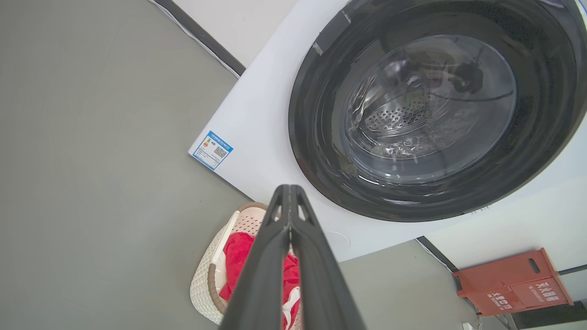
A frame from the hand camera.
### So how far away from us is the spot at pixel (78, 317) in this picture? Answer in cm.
32.6

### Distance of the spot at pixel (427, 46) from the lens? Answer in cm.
38.4

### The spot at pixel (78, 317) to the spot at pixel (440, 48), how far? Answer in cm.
74.4

